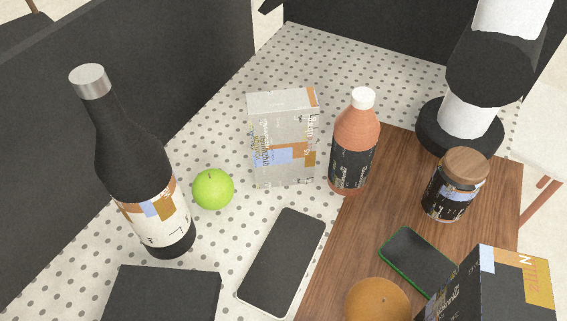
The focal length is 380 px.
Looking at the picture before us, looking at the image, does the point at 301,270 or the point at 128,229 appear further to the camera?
the point at 128,229

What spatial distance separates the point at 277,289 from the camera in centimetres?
50.4

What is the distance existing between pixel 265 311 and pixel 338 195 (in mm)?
215

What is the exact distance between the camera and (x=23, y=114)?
54.7cm

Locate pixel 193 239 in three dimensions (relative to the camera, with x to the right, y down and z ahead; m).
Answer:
(-0.132, 0.116, 0.555)

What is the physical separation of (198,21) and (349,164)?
19.53 inches

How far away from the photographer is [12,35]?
67.39 inches

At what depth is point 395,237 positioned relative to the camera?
1.803ft

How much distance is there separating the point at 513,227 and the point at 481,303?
1.118ft

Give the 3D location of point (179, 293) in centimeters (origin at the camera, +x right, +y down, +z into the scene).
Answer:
(-13.2, 16.9, 48.1)

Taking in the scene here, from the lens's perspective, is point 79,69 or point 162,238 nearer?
point 79,69

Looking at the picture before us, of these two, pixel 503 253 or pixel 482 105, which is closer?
pixel 503 253

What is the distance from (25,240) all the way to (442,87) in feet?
2.679

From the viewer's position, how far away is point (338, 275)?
0.523 meters

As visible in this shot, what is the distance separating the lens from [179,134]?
2.279 feet

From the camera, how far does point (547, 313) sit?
281 millimetres

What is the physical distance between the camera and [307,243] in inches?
21.50

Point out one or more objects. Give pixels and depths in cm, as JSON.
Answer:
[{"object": "box", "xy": [283, 136], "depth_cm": 52.5}, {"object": "phone", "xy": [281, 263], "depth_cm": 52.7}, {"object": "bottle", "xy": [134, 169], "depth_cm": 39.3}]
